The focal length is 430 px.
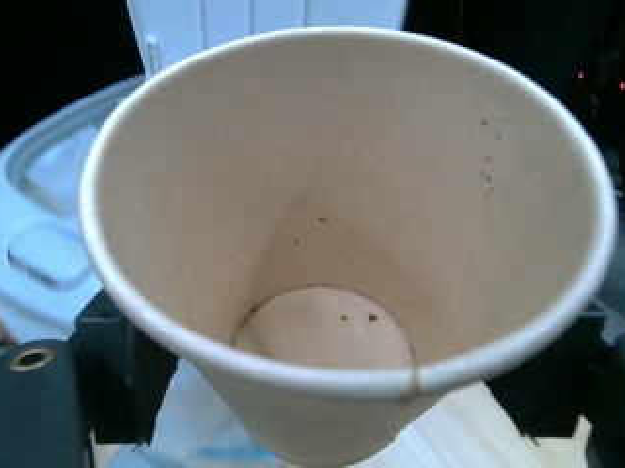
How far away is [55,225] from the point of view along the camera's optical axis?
169 millimetres

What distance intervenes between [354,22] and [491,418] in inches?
13.58

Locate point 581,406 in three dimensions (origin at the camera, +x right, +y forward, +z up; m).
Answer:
(0.045, 0.074, -0.029)

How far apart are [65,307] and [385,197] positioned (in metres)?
0.118

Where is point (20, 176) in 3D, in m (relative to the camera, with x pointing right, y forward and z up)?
(-0.154, 0.212, 0.030)

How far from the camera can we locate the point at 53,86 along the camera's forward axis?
4.019 feet

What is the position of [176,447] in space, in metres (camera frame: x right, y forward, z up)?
(-0.063, 0.191, -0.099)

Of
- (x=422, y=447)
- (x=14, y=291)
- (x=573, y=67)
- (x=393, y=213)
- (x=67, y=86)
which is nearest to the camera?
(x=393, y=213)

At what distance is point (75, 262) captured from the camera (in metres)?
0.156

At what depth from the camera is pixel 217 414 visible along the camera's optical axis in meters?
0.179

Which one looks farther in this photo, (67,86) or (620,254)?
(620,254)

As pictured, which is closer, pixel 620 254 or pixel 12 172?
pixel 12 172

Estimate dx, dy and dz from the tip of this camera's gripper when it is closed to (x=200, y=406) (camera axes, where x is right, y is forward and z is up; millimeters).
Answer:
(-47, 60, -65)

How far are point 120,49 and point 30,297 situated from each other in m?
1.358

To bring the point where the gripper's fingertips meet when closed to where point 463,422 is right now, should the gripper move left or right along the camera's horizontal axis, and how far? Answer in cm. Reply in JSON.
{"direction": "right", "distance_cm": 13.0}

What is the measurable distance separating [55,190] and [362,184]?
0.208 metres

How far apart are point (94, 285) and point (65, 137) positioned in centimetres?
13.8

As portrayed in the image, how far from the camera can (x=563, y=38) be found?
144.9 centimetres

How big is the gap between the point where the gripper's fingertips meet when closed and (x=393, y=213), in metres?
0.023

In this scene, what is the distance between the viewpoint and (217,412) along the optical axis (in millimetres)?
177

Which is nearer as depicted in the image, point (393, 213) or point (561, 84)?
point (393, 213)

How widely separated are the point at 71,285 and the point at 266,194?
0.093m

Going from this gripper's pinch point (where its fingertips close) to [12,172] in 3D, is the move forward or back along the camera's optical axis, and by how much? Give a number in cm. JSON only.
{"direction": "forward", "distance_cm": 9.2}

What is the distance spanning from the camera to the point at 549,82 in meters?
1.537

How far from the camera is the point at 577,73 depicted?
1.633 m

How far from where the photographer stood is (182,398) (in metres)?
0.168

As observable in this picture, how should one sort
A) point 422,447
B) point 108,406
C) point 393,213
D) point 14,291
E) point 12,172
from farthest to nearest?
point 422,447, point 12,172, point 14,291, point 393,213, point 108,406
